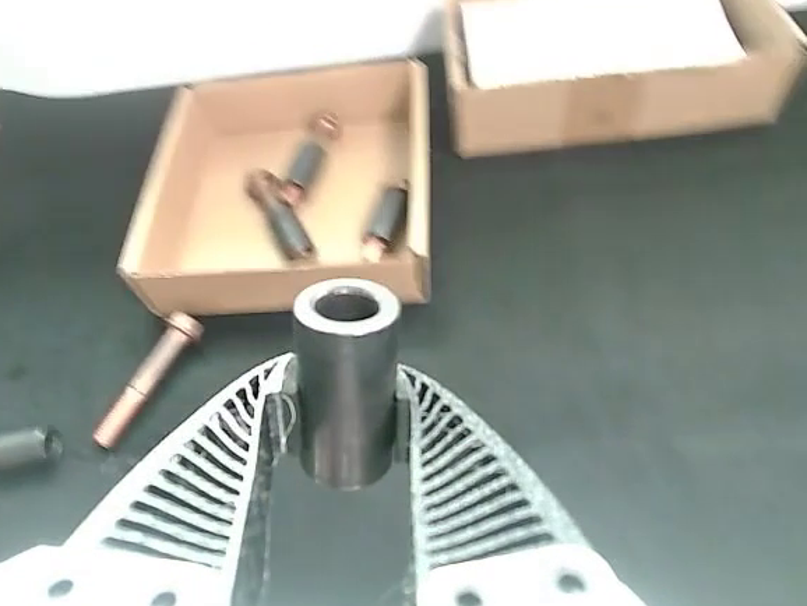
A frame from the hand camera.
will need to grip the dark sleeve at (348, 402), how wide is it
1.9 centimetres
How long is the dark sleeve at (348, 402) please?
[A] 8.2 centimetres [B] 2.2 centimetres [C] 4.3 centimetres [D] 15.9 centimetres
[C] 4.3 centimetres
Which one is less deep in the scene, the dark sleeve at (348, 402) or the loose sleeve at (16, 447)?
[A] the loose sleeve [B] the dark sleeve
[B] the dark sleeve
